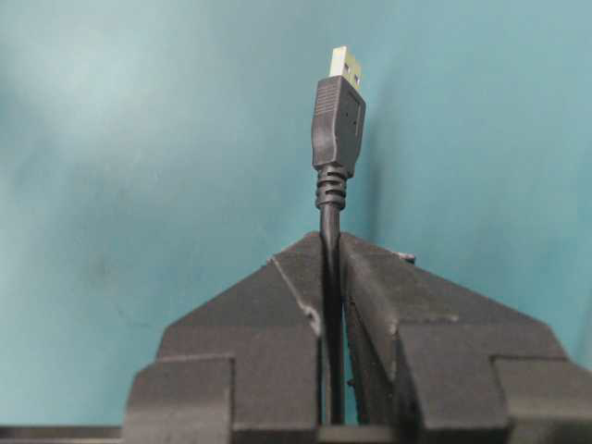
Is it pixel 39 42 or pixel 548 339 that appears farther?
pixel 39 42

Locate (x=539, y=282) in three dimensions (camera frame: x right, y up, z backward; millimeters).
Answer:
(77, -16, -188)

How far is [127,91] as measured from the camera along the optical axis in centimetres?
19.2

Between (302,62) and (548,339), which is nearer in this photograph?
(548,339)

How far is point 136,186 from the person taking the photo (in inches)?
7.23

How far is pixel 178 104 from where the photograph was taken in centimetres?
19.3

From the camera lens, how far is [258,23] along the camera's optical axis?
8.00 inches

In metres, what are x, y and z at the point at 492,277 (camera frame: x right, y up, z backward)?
(0.062, -0.014, -0.187)

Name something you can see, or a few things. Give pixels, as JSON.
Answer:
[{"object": "wire", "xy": [338, 121]}]

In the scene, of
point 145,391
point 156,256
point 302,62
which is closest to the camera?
point 145,391

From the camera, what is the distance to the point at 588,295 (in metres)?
0.19

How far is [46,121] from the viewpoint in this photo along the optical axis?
18.7cm

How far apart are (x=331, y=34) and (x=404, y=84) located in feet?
0.10

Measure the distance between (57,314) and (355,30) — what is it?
133 mm

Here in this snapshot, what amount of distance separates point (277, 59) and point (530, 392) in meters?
0.16

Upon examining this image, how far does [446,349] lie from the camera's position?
0.242 feet

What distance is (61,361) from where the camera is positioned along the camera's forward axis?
167 mm

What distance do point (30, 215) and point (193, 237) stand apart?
4.8 centimetres
